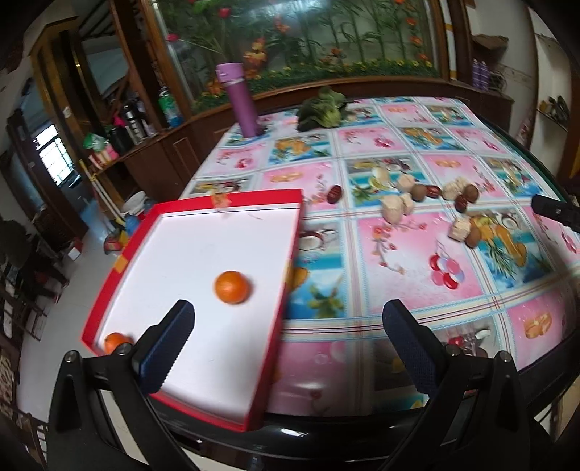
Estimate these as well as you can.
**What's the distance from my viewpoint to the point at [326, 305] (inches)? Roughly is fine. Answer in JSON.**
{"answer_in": 7}

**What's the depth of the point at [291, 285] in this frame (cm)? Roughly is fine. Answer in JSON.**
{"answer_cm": 21}

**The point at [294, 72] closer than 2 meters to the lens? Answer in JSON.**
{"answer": true}

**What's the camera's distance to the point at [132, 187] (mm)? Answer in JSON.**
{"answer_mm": 1693}

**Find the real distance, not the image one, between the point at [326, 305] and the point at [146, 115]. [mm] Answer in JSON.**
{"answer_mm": 1788}

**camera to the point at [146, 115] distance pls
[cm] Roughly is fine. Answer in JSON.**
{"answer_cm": 122}

